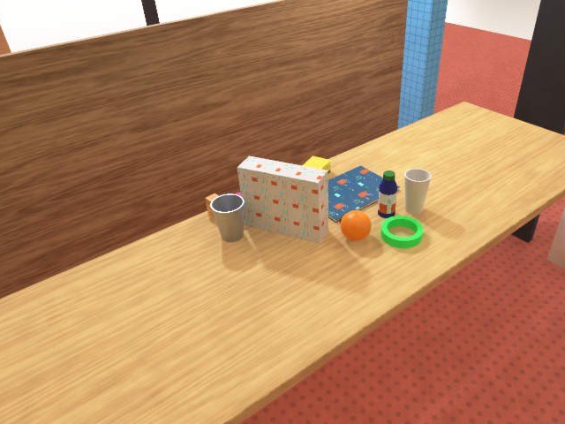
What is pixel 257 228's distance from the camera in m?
1.24

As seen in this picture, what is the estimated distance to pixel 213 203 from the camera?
117.6 centimetres

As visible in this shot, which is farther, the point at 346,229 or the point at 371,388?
the point at 371,388

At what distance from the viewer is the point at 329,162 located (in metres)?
1.43

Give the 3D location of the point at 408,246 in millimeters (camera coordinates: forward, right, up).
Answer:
(1130, 306, -83)

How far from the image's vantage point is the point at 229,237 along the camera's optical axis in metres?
1.19

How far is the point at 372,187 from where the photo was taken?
4.409ft

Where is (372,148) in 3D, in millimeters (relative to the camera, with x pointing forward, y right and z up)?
(1558, 300, 211)

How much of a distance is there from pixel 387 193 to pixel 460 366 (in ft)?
3.13

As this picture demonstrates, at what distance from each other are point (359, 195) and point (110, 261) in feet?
2.21

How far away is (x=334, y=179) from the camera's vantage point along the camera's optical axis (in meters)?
1.39

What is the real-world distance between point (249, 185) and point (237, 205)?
0.07m

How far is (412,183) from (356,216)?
0.594 feet

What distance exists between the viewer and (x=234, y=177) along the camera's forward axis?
5.805 feet

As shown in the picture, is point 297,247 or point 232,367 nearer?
point 232,367

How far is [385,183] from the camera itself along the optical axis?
1.19m

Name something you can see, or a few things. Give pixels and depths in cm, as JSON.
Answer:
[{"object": "book", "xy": [352, 192], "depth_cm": 133.2}, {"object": "box", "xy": [284, 198], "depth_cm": 113.8}, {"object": "cup", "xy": [229, 219], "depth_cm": 114.8}]
